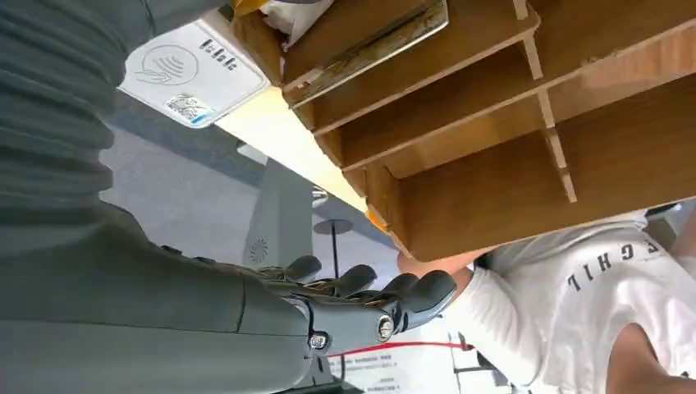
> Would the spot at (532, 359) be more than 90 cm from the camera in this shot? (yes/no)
No
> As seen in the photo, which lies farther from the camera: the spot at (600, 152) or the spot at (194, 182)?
The spot at (194, 182)
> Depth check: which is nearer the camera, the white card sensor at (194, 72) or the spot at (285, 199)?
The white card sensor at (194, 72)
